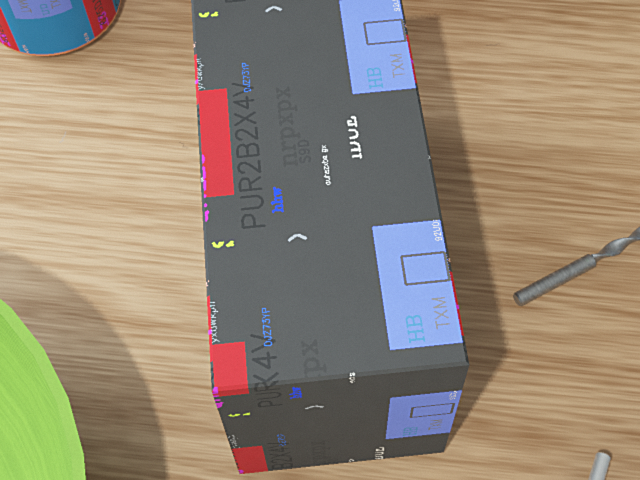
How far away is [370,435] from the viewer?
0.926 feet

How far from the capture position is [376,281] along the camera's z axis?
9.93 inches

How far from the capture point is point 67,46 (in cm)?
37.5

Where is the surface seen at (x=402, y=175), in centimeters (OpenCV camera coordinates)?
(2.2, -1.7, 26.7)

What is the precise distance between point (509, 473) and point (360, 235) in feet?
0.313

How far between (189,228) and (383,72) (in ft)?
0.321

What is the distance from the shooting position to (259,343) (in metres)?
0.245

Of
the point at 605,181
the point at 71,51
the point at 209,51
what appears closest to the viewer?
the point at 209,51

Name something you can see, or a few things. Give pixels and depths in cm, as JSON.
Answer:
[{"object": "box", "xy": [322, 236], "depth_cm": 25.9}]

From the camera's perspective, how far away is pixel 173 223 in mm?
346

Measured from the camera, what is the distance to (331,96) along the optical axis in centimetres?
28.0

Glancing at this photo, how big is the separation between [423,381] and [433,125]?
0.139 m

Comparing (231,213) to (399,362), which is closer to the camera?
(399,362)

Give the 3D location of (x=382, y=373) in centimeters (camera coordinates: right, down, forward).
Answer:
(1.5, 3.2, 24.1)

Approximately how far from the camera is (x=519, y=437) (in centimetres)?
30.7

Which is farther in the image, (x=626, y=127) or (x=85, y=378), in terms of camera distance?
(x=626, y=127)

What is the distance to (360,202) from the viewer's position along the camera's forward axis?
0.263 meters

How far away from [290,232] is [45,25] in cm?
15.8
